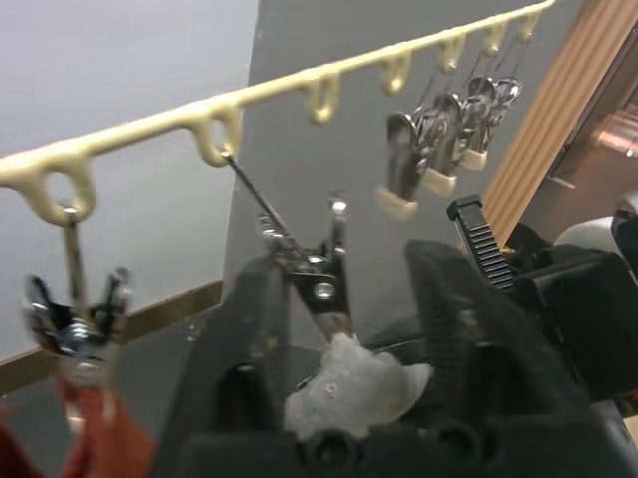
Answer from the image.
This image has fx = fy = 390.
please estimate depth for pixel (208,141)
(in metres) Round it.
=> ~0.13 metres
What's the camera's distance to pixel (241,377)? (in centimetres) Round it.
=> ~7 centimetres
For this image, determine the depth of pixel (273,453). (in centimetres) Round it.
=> ~5 centimetres
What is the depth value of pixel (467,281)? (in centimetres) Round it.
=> ~8 centimetres
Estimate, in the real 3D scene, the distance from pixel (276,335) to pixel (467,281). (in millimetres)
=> ~40 millimetres
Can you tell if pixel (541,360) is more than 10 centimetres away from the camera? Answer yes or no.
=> No
